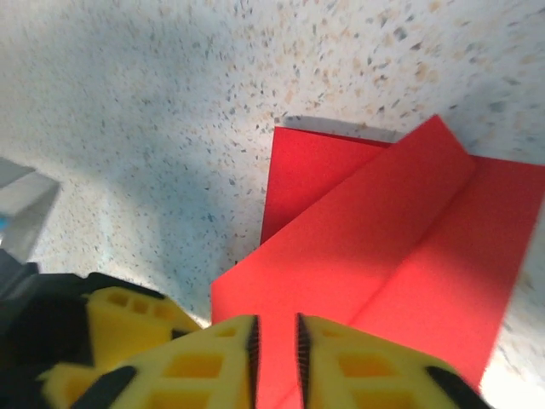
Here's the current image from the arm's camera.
**What distance separates the spot at pixel (169,39) from the camera, in centimeters?**
19.2 cm

**For this image, determine the depth of the spot at pixel (364,119). Report lengths in centimeters.**
12.3 cm

**Quick one: depth of the spot at pixel (127,107), in centimeters?**
22.9 cm

**How far does the camera sit from the spot at pixel (37,343), in centimeters?**
14.4 cm

**What's the distance between the spot at pixel (508,306) and the spot at pixel (37,343), in centimeters?**
18.3 cm

**Which of these two is further from the camera: the spot at pixel (272,57), the spot at pixel (489,107)?**
The spot at pixel (272,57)

**Say the depth of the spot at pixel (508,306). Report lengths in centimeters.**
10.1 cm

